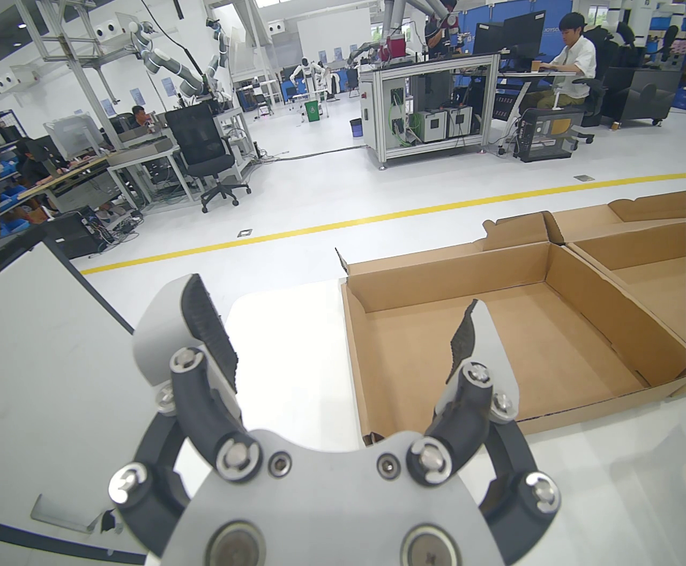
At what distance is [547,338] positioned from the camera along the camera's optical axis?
316mm

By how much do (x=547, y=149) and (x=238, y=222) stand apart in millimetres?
3154

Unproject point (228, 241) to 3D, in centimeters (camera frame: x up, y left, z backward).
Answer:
(39.1, 91.4, -220.8)

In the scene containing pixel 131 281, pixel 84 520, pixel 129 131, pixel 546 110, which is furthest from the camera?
pixel 129 131

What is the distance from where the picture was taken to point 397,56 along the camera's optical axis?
2.480 m

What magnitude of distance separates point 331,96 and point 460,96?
145.44 inches

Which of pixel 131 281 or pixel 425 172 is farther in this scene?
pixel 425 172

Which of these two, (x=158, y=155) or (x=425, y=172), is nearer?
(x=425, y=172)

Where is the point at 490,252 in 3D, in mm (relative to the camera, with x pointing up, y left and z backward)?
(51, -232, -374)

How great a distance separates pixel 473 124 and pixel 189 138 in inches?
123.40

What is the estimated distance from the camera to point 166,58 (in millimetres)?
2341

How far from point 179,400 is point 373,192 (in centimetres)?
255.8

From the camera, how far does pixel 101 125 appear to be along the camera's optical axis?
9.867ft

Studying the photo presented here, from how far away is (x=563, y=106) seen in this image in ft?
7.836

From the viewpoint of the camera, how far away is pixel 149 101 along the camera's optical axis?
3.612 m

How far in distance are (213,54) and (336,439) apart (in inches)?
196.33

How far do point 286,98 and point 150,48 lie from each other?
13.126 feet

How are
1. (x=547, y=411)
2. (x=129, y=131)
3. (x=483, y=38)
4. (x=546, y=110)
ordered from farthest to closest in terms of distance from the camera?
(x=129, y=131) > (x=483, y=38) > (x=546, y=110) > (x=547, y=411)

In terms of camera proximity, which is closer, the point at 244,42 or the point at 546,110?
the point at 546,110

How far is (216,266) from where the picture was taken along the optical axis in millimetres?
1937

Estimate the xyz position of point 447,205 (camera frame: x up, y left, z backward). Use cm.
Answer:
(65.4, -90.9, -203.4)

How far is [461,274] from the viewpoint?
386mm

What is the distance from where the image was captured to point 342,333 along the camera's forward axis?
400 millimetres
